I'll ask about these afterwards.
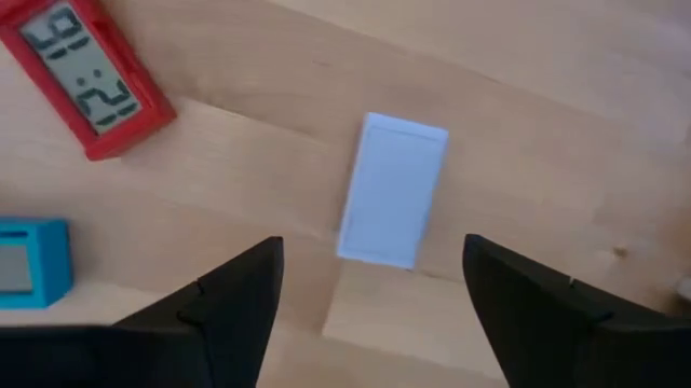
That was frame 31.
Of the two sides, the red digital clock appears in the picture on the left.
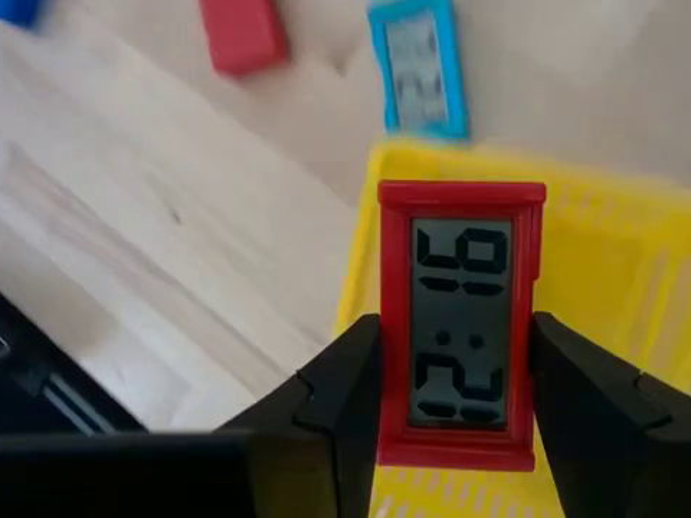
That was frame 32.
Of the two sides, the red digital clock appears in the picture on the right.
